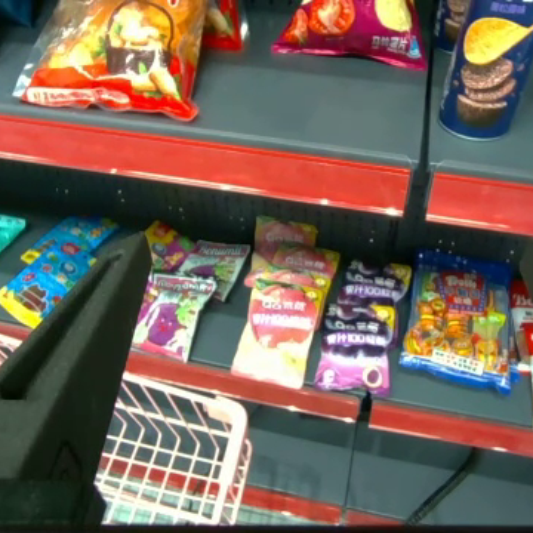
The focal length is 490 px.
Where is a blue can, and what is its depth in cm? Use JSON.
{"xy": [502, 30], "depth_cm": 36.7}
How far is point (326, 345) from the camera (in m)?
0.743
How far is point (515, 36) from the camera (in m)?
0.367
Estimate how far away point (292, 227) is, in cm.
87.9
